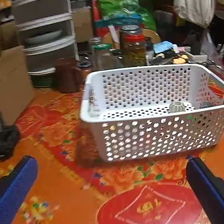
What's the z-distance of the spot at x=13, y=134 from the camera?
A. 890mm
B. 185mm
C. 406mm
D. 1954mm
C
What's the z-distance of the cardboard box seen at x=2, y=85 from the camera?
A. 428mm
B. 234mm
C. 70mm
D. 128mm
A
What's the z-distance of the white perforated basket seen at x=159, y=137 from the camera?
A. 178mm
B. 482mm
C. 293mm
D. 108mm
C
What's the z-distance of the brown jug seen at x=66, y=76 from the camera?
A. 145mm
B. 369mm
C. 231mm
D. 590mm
D
